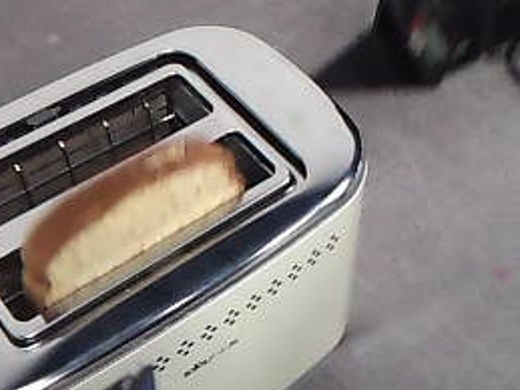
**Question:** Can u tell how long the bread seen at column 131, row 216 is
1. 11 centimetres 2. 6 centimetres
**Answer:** 1. 11 centimetres

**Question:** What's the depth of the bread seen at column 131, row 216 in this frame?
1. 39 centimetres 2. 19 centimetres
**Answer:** 1. 39 centimetres

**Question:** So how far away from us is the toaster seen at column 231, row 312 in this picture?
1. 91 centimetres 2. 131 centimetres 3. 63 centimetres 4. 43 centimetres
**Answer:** 4. 43 centimetres

